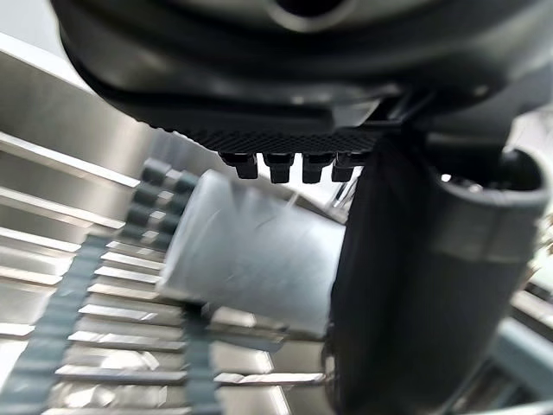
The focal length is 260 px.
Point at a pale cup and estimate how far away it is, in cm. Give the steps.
Position in the image: (251, 259)
Endpoints: (240, 310), (270, 195)
Size in the image = √((270 - 240)² + (310 - 195)²) = 119 px
Physical size ≈ 7.4 cm
Depth = focal length × physical size / size in the image = 260 × 7.4 / 119 = 16.2 cm
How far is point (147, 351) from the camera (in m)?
0.122
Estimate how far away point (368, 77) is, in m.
0.047
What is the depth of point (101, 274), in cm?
11.3
